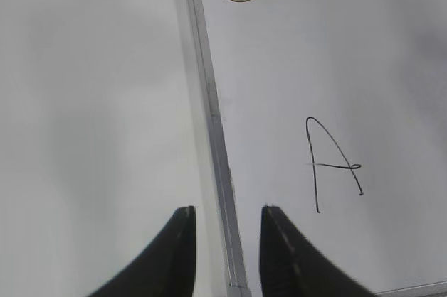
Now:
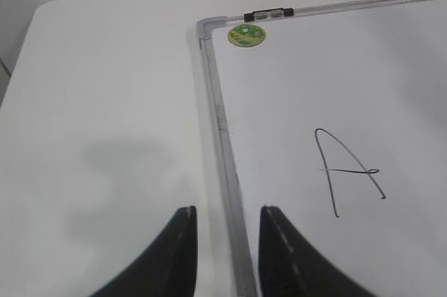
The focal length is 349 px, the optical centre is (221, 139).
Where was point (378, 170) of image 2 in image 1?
[360, 166]
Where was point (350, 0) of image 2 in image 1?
out of view
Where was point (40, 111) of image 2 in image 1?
[17, 87]
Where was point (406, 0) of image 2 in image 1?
out of view
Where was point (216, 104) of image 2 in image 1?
[207, 83]
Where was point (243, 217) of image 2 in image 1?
[235, 214]
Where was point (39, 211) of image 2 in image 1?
[41, 207]
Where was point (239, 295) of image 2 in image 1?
[232, 285]
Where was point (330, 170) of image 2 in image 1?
[316, 165]
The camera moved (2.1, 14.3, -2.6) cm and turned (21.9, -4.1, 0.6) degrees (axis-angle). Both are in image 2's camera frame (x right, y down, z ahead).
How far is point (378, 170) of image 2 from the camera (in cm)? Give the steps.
In image 1: (360, 166)
Lens distortion: small
Without the rotation = (360, 166) rotated by (-21.9, 4.1, -0.6) degrees = (409, 313)
Shift in y = 313 - 170 = 143 px
Pixels from centre = 313 - 139 = 174 px
Depth = (focal length * move down - pixels from centre * move ahead) / shift = (349 * 14.3 - 174 * (-2.6)) / 143 = (4990.7 - (-452.4)) / 143 = 5443.1 / 143 = 38.1 cm
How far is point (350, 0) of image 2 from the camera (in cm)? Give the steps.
In image 1: out of view, so can't triangulate
Estimated depth ≈ 59.8 cm
